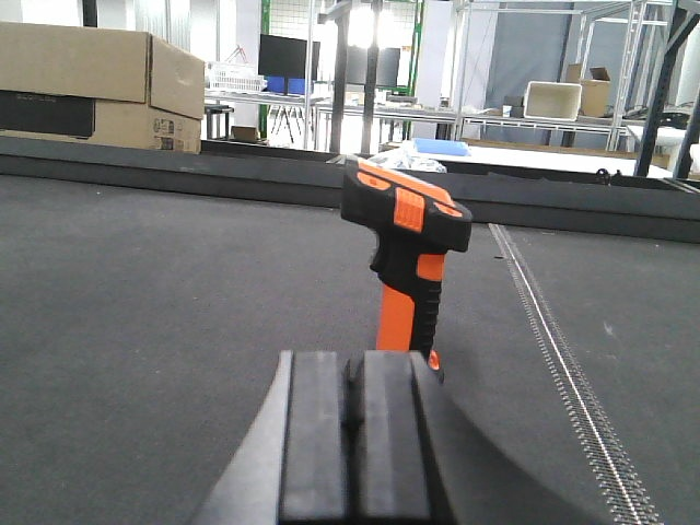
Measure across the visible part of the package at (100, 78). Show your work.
Actual size ≈ 21.6 cm
Opposite edges: (95, 143), (105, 29)
Size in pixels = √((105 − 95)² + (143 − 29)²) = 114 px
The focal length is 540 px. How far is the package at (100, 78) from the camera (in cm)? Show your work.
Depth = focal length × actual size ÷ size in pixels = 540 × 21.6 ÷ 114 = 102.3 cm
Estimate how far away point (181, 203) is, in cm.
97.8
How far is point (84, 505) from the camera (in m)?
0.307
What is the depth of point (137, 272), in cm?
64.9
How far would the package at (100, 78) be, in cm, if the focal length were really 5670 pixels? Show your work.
Depth = focal length × actual size ÷ size in pixels = 5670 × 21.6 ÷ 114 = 1074.3 cm
